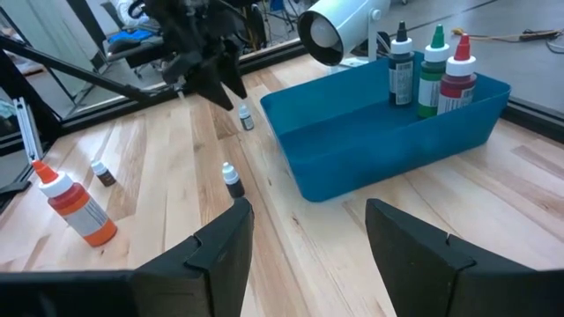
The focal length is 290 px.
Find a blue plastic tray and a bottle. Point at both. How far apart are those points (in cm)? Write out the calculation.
Blue plastic tray: at (322, 117), depth: about 45.9 cm
Bottle: at (71, 202), depth: about 30.7 cm
Offset in the image plane: about 31.4 cm
Depth offset = 45.9 - 30.7 = 15.2 cm
Distance = sqrt(offset in the image plane^2 + depth offset^2) = sqrt(31.4^2 + 15.2^2) = 34.9 cm
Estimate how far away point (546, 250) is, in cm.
22.8
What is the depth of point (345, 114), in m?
0.463
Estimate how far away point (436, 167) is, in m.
0.326
